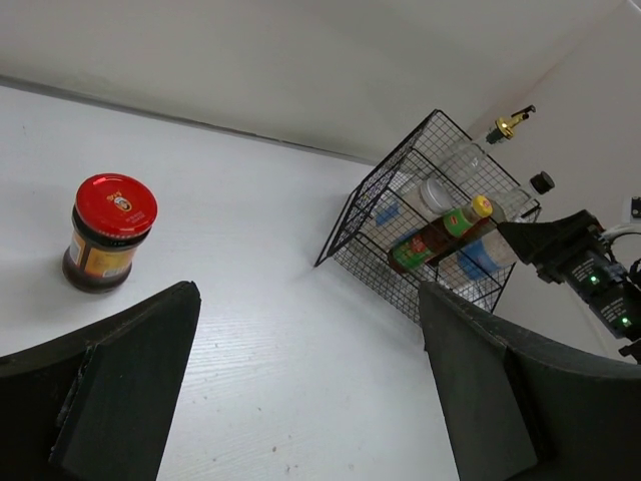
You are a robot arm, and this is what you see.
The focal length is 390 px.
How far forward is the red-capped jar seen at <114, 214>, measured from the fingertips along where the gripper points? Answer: 15.1 centimetres
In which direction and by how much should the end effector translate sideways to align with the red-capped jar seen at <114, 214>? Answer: left 17.3 centimetres
